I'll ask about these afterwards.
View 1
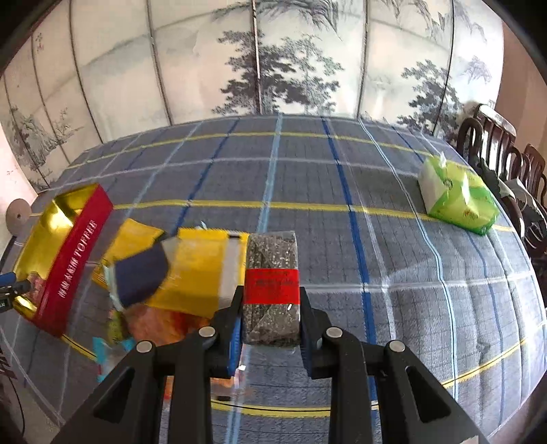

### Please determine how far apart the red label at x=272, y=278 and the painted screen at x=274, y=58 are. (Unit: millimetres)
945

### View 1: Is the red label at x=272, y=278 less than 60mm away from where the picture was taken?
No

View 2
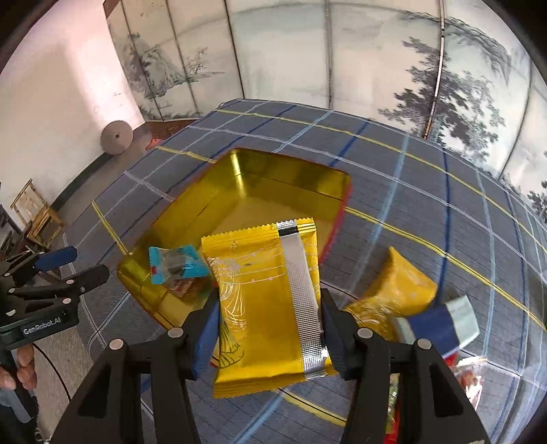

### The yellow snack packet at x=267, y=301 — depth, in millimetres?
107

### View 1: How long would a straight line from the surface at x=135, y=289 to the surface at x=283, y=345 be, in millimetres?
144

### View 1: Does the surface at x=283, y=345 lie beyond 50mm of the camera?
Yes

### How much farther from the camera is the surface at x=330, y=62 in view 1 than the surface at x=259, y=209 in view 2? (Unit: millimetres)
389

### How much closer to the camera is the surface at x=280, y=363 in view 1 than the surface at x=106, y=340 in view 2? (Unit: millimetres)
33

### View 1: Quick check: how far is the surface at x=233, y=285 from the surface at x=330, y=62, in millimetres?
999

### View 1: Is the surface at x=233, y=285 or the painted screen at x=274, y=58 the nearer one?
surface at x=233, y=285

